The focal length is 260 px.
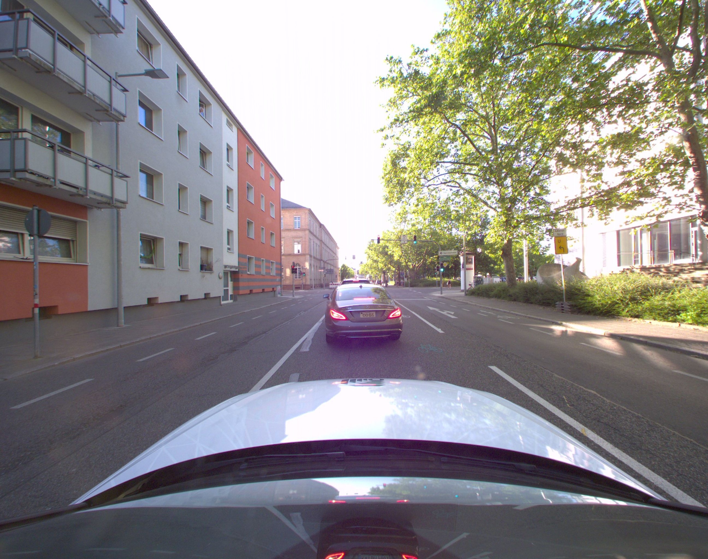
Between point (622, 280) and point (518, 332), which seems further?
point (622, 280)

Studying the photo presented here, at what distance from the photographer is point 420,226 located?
53.6 meters

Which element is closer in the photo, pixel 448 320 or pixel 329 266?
pixel 448 320

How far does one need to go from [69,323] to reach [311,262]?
39.2 metres

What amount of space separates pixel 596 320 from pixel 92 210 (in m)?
16.9

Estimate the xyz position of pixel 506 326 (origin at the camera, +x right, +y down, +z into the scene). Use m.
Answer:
(4.80, 1.54, 8.62)

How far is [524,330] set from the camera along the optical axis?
7860 millimetres

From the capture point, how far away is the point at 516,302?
50.0ft

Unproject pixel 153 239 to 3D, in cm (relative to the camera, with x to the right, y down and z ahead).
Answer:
(-886, -163, 1141)

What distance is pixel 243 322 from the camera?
411 inches

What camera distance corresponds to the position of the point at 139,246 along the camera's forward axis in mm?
10199

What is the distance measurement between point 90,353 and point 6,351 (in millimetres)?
1813

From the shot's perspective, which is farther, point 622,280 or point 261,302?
point 261,302

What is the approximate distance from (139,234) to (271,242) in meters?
15.8

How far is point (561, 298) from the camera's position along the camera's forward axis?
38.4ft

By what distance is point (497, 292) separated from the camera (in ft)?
56.9

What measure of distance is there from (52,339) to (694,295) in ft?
58.7

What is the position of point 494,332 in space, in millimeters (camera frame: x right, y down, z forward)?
(3903, 1531, 7610)

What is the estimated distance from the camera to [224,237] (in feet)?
54.3

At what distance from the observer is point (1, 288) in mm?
6263

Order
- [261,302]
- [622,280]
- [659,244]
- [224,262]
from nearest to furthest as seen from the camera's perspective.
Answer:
1. [622,280]
2. [224,262]
3. [261,302]
4. [659,244]

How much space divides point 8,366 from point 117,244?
5.23 meters

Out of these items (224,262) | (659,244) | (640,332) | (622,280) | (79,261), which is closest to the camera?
(640,332)
